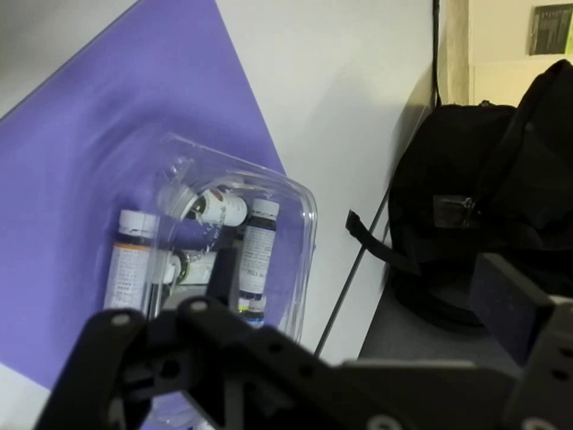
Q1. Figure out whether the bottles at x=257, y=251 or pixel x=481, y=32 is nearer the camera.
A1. Between pixel x=481, y=32 and the bottles at x=257, y=251, the one closer to the camera is the bottles at x=257, y=251.

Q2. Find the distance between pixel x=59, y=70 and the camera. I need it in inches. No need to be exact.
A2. The estimated depth of pixel x=59, y=70 from the camera is 9 inches.

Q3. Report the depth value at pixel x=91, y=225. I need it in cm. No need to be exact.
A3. The camera sees pixel x=91, y=225 at a depth of 26 centimeters.

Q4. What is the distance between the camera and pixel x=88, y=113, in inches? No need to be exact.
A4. Seen from the camera, pixel x=88, y=113 lies at a depth of 10 inches.

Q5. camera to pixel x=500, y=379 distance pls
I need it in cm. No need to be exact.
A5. The distance between the lens and pixel x=500, y=379 is 9 centimeters.

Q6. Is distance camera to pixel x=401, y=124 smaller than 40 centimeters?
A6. no

